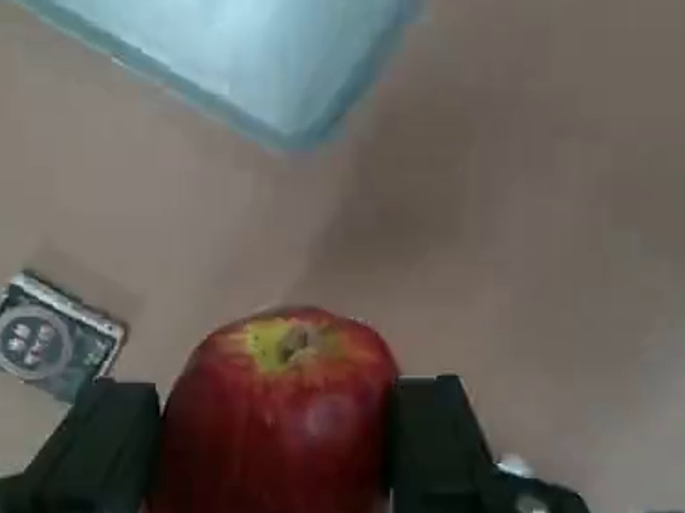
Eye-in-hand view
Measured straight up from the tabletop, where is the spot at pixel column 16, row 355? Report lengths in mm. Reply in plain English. Its height is 24 millimetres.
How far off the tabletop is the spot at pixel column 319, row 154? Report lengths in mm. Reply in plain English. It's 0 millimetres up.
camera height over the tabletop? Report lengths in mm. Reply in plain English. The camera is at 417 millimetres.
